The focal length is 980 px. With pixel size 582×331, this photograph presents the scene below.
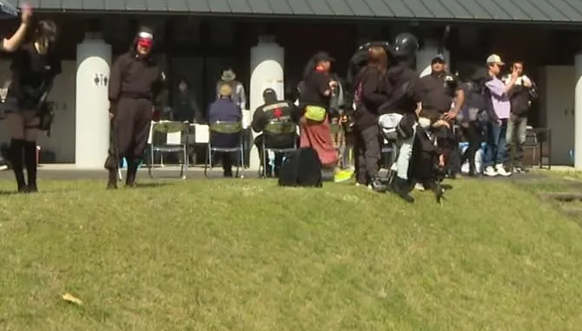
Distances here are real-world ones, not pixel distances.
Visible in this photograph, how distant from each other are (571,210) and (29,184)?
7.01m

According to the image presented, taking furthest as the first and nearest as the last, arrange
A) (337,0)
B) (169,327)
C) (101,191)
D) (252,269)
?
(337,0)
(101,191)
(252,269)
(169,327)

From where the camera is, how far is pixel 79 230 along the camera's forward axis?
320 inches

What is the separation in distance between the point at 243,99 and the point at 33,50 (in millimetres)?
7947

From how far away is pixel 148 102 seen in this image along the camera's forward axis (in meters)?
10.0

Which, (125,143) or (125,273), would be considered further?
(125,143)

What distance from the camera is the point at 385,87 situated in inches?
441

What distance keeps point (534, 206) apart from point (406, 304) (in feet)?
13.7

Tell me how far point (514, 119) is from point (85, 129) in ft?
23.8

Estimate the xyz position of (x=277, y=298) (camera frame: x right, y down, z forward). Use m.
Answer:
(-0.12, 1.08, 8.11)

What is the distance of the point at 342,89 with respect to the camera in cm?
1236

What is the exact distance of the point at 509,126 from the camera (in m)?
15.8

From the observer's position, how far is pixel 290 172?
36.6ft

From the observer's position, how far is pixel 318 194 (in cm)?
1048

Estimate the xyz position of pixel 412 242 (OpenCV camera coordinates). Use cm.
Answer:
(121, 76, 1004)

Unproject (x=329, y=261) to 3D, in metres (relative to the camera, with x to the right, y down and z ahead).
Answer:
(0.34, 0.87, 9.08)

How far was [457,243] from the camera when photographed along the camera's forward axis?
34.1 feet

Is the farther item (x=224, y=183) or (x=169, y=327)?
(x=224, y=183)

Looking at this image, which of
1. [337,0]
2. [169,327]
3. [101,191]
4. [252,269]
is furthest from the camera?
[337,0]

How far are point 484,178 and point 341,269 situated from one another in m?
5.92

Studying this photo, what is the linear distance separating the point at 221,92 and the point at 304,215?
5907 millimetres

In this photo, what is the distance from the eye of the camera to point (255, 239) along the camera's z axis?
9.00 meters
